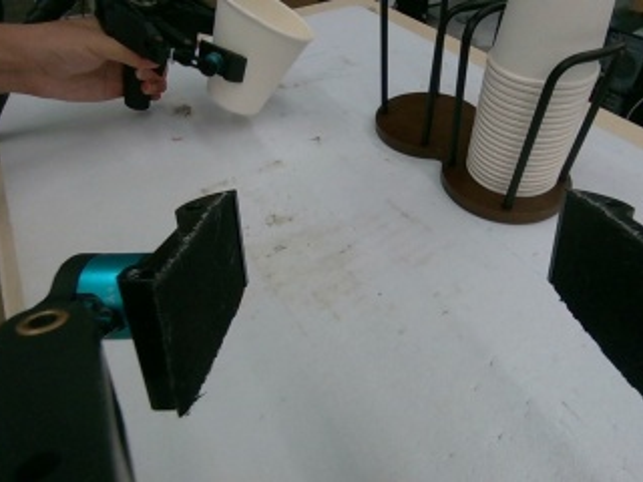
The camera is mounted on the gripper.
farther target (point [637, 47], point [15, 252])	point [637, 47]
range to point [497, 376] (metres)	0.243
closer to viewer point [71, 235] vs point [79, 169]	point [71, 235]
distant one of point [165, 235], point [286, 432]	point [165, 235]
